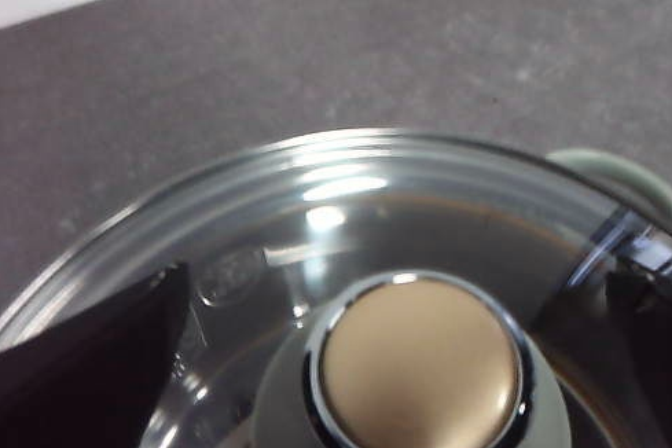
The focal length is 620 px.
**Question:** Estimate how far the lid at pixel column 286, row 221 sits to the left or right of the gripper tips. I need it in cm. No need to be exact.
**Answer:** Left by 4 centimetres.

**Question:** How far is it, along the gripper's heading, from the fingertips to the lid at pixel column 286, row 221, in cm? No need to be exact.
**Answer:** ~9 centimetres.

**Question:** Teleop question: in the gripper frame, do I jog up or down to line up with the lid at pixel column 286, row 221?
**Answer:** Down.

